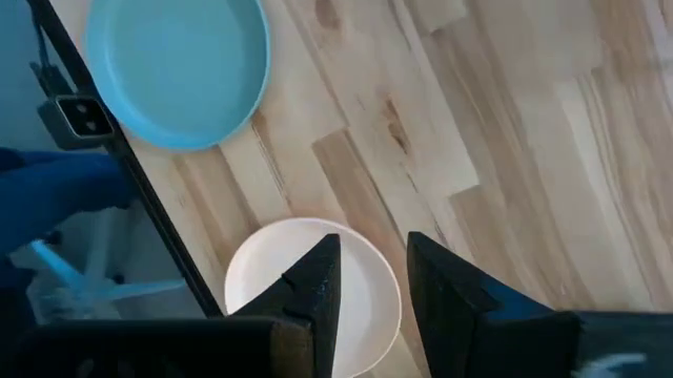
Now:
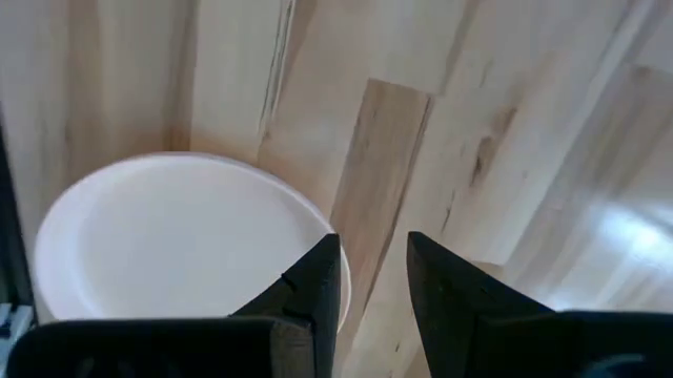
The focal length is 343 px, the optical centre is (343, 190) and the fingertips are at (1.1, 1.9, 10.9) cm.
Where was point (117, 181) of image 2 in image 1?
[247, 257]
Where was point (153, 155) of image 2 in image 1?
[250, 236]
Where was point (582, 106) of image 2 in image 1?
[424, 71]
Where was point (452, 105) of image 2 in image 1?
[357, 125]
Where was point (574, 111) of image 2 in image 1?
[423, 76]
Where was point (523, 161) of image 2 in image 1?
[423, 119]
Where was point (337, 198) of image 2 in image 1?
[343, 209]
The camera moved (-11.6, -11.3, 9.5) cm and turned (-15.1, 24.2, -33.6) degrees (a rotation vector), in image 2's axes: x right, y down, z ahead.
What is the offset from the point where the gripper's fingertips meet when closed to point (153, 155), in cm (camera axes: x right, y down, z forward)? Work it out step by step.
Same point in image 1: (250, 236)
Lens distortion: small
Without the rotation = (250, 236) rotated by (15.1, -24.2, 33.6) degrees = (82, 23)
Disparity in y = 23 - 155 = -132 px
Pixels from centre = 23 - 190 = -167 px
Depth = (focal length · move down - pixels from centre · move ahead) / disparity = (343 · (-11.3) - (-167) · 9.5) / (-132) = (-3875.9 - (-1586.5)) / (-132) = -2289.4 / (-132) = 17.3 cm
Right of the camera = (x - centre x) · depth / focal length = (153 - 343) · 17.3 / 343 = -9.6 cm
Down from the camera = (y - centre y) · depth / focal length = (155 - 190) · 17.3 / 343 = -1.8 cm
Offset = (right, down, depth) - fingertips = (-9.6, -1.8, 17.3) - (1.1, 1.9, 10.9) = (-10.7, -3.7, 6.4) cm
If I closed now, would that point be between the fingertips? no
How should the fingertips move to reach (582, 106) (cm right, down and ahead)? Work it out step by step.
Same point in image 1: (424, 71)
Lens distortion: small
Without the rotation = (424, 71) rotated by (15.1, -24.2, 33.6) degrees = (369, 1)
Disparity in x = 369 - 582 = -213 px
Pixels from centre = 369 - 343 = 26 px
Depth = (focal length · move right - pixels from centre · move ahead) / disparity = (343 · (-11.6) - 26 · 9.5) / (-213) = (-3978.8 - 247) / (-213) = -4225.8 / (-213) = 19.8 cm
Right of the camera = (x - centre x) · depth / focal length = (582 - 343) · 19.8 / 343 = 13.8 cm
Down from the camera = (y - centre y) · depth / focal length = (106 - 190) · 19.8 / 343 = -4.8 cm
Offset = (right, down, depth) - fingertips = (13.8, -4.8, 19.8) - (1.1, 1.9, 10.9) = (12.7, -6.7, 8.9) cm
If I closed now, would that point be between the fingertips? no
